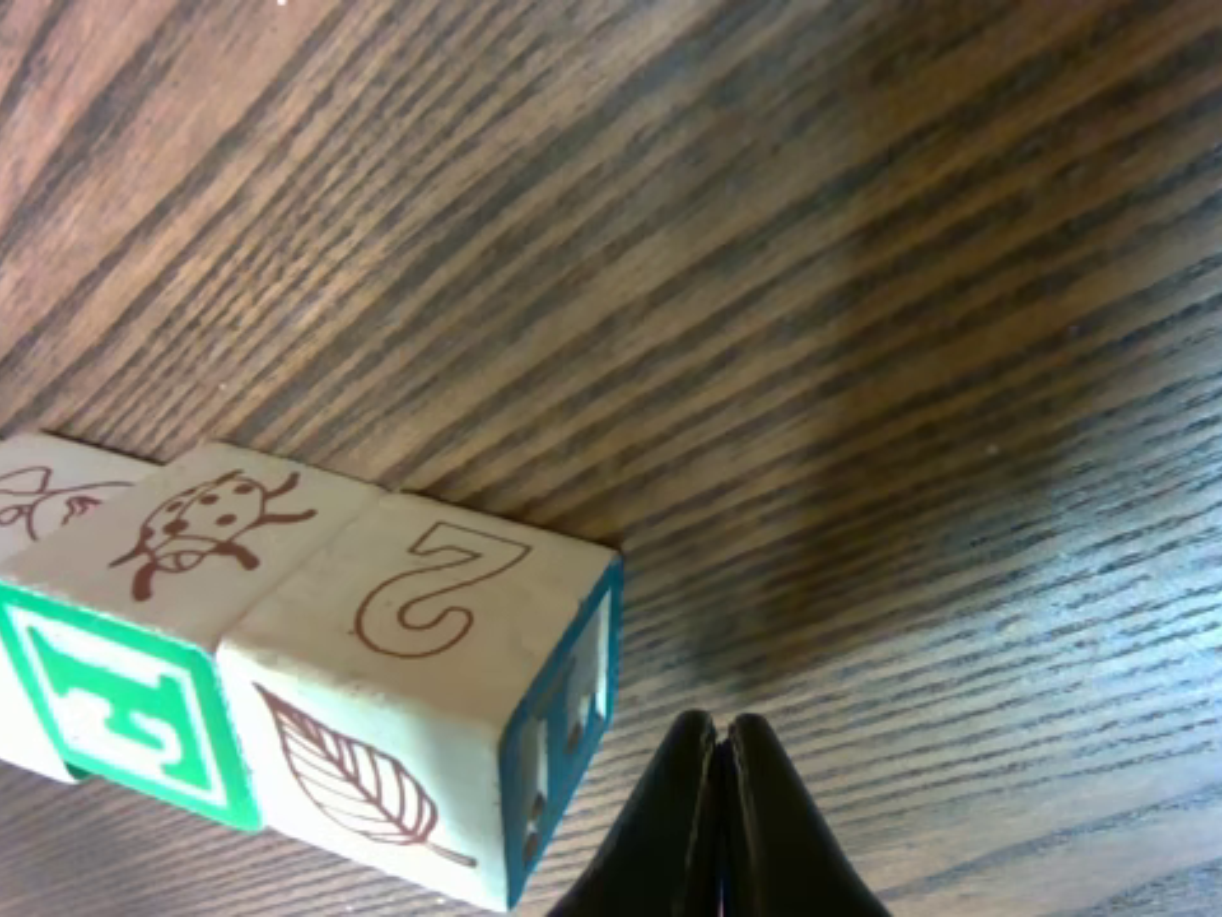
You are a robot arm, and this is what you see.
Can the hand, opened 2 cm, get around the pale block at [416, 666]? no
Quick one: depth of the pale block at [416, 666] in centimeters? ~7.9 cm
